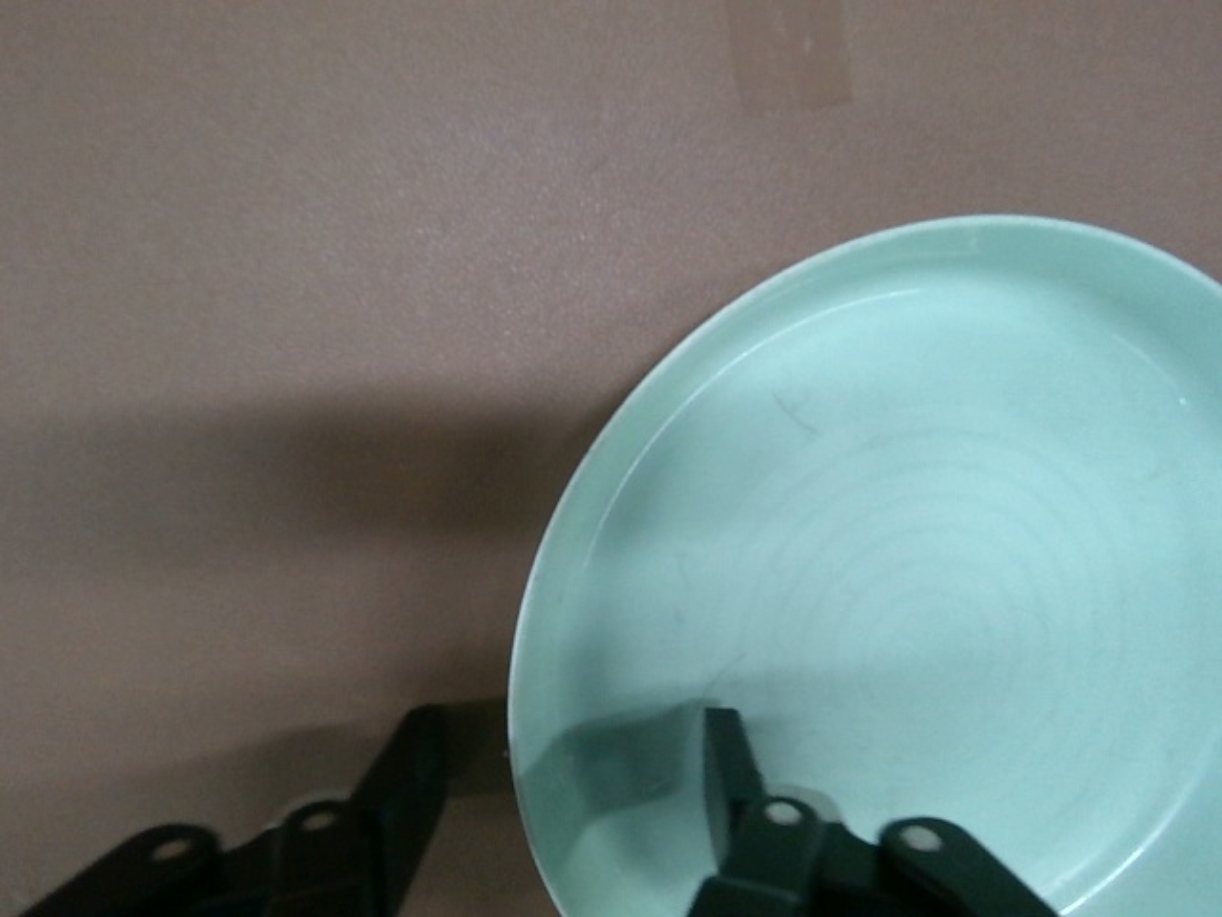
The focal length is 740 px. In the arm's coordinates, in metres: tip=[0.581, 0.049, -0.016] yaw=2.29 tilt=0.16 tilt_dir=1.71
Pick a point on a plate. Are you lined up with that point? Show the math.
Plate: pixel (902, 516)
Spot straight below the gripper: (570, 746)
Gap right in the picture ~ 0.070 m
Gap up in the picture ~ 0.052 m
Picture right, in the arm's axes = (cos(yaw), sin(yaw)) = (cos(2.29), sin(2.29)) = (-0.659, 0.752)
Picture up, in the arm's axes = (-sin(yaw), cos(yaw)) = (-0.752, -0.659)
Move = gap right * picture right + gap up * picture up = 0.070 * (-0.659, 0.752) + 0.052 * (-0.752, -0.659) = (-0.085, 0.018) m
Goal = tip + move = (0.581, 0.049) + (-0.085, 0.018) = (0.496, 0.067) m
Distance to move = sqrt((-0.085)**2 + 0.018**2) = 0.087 m
Lined up (within 0.02 m)? 0.087 >= 0.02, so no
